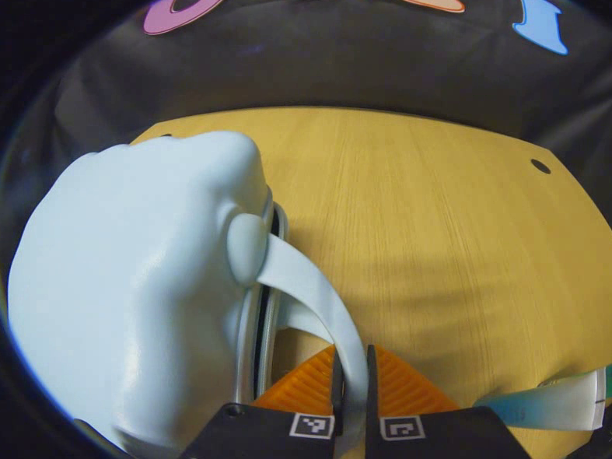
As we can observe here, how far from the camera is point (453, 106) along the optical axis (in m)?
0.42

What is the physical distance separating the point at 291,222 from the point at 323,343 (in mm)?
149

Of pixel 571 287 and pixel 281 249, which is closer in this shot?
pixel 281 249

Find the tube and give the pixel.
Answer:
(547, 408)

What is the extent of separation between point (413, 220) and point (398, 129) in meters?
0.26

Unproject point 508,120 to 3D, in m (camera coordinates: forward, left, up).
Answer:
(0.376, -0.438, 0.308)

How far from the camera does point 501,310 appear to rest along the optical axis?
0.578ft

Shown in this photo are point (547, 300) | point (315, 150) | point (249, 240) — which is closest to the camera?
point (249, 240)

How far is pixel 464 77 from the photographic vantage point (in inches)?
13.66

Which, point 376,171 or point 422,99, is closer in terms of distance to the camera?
point 376,171

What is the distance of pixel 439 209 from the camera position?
272mm

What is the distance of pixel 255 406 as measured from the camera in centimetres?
6.8

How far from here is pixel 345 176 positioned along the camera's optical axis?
32.4cm

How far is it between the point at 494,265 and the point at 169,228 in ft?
0.95

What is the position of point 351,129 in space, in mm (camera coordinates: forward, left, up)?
(418, -73, 209)

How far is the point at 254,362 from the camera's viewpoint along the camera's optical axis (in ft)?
0.39

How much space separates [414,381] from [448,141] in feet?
1.51

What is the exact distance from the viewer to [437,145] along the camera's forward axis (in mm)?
379
